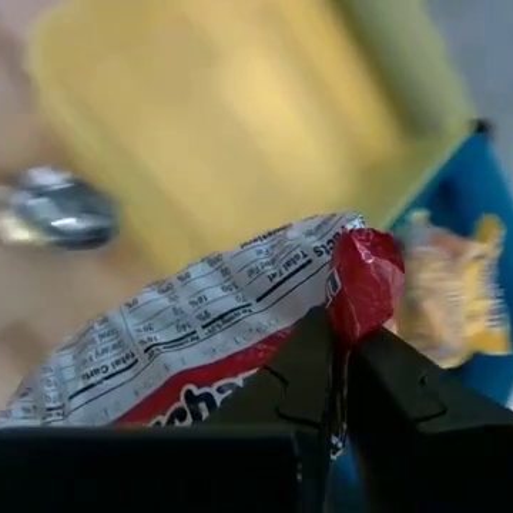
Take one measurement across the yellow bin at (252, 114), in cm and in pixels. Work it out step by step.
Actual span: about 27.3 cm
Edge pixels: (57, 136), (463, 136)
Span in pixels = 463 - 57 = 406 px
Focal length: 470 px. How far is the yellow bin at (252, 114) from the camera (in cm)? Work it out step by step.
Distance from the camera = focal length * actual span / span in pixels = 470 * 27.3 / 406 = 31.6 cm
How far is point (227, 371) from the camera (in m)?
0.10
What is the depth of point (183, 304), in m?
0.12
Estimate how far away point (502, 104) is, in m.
2.11
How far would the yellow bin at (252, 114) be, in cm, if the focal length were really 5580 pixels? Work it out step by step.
Distance from the camera = focal length * actual span / span in pixels = 5580 * 27.3 / 406 = 375.2 cm
